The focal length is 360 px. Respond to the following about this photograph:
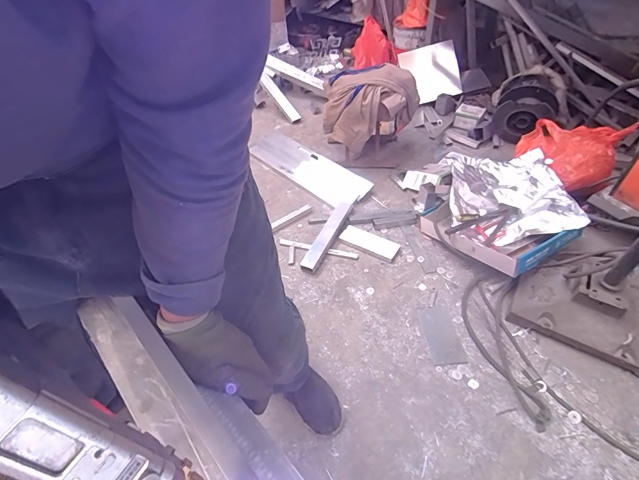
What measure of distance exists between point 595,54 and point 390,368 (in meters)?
1.750

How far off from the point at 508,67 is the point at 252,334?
1.963 metres

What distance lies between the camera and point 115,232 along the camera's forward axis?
397 millimetres

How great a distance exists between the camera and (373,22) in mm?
2076

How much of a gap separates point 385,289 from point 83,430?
105.7 centimetres

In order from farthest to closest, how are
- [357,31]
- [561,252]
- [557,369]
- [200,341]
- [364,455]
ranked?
[357,31], [561,252], [557,369], [364,455], [200,341]

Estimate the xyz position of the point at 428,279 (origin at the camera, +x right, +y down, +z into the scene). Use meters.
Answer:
(0.363, 0.131, 1.195)

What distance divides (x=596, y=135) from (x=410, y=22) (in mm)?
1131

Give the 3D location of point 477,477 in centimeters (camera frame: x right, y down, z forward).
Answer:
(35.5, 53.3, 80.7)

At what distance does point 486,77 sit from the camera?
195.5 cm

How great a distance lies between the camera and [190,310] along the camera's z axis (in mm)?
389

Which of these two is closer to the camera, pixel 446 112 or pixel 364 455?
pixel 364 455

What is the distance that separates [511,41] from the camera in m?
1.752

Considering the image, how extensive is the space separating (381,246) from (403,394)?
0.531 m

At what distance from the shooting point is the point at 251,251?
1.485 feet

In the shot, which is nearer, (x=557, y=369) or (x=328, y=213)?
(x=557, y=369)

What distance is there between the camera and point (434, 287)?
117.3 centimetres

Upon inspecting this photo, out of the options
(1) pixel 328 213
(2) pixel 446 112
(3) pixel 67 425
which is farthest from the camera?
(2) pixel 446 112

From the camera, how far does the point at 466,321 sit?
42.57 inches

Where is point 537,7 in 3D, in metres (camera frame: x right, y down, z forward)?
(1.157, -1.232, 1.906)

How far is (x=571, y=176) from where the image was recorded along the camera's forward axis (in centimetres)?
131.5

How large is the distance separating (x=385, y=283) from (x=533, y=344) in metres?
0.451

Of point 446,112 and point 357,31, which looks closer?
point 446,112
